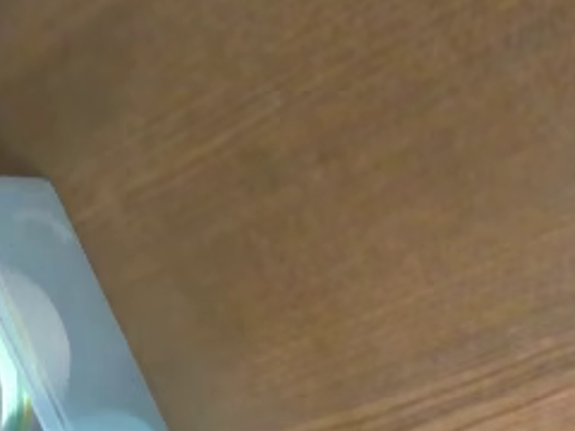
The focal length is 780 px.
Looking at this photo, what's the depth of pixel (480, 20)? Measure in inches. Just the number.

14

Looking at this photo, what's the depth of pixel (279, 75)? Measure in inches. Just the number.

15

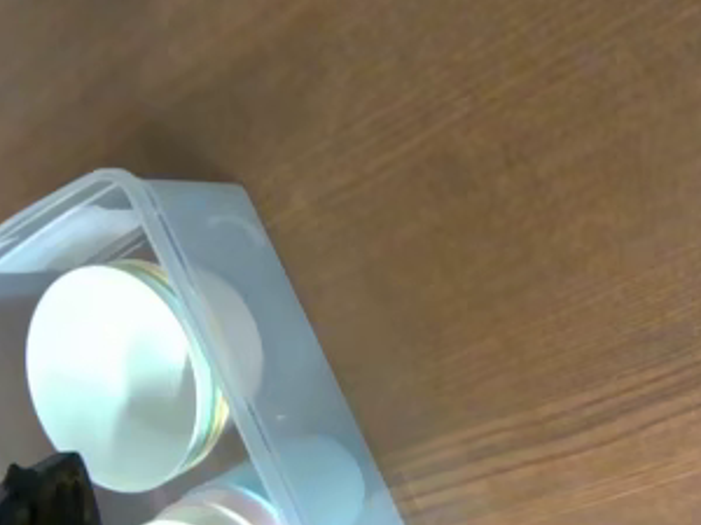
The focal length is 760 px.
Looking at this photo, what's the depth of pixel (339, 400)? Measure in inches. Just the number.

17

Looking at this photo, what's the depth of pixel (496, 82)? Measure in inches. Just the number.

14

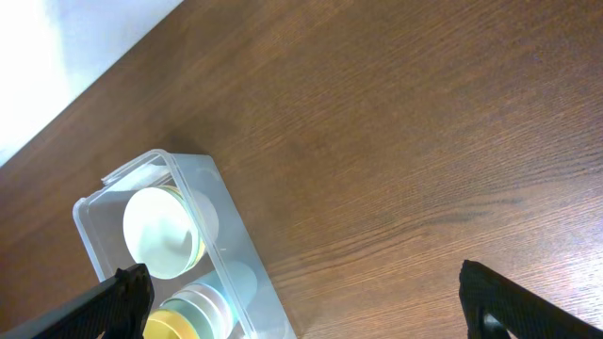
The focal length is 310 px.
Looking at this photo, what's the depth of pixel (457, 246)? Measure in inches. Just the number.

13

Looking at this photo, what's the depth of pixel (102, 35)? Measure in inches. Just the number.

17

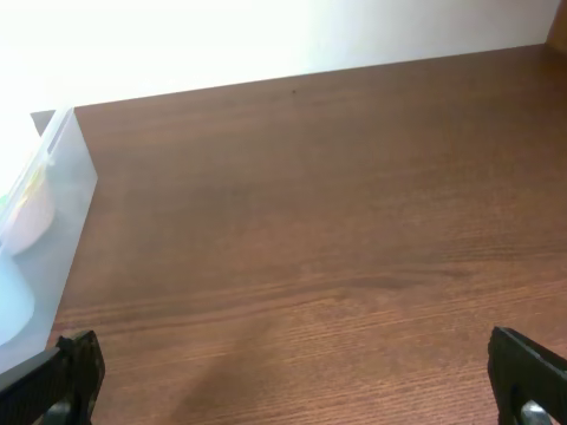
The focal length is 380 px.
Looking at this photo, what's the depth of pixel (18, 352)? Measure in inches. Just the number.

9

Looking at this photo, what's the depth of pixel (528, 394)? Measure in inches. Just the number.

3

